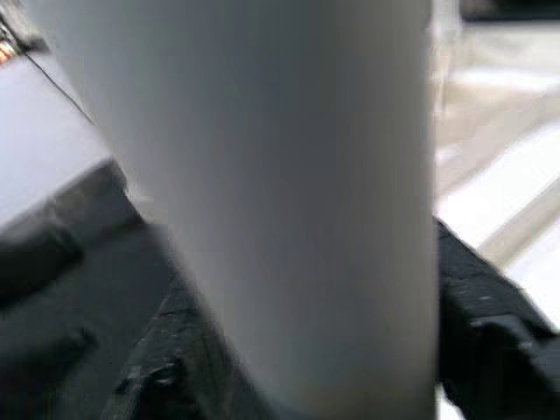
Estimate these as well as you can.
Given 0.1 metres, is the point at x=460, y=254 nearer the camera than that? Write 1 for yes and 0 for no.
1

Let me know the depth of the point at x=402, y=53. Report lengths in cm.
4.3 centimetres or so.

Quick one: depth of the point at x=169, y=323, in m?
Looks like 0.066 metres.

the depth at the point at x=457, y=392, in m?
Approximately 0.064 metres.

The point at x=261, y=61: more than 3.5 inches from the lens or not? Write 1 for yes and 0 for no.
0

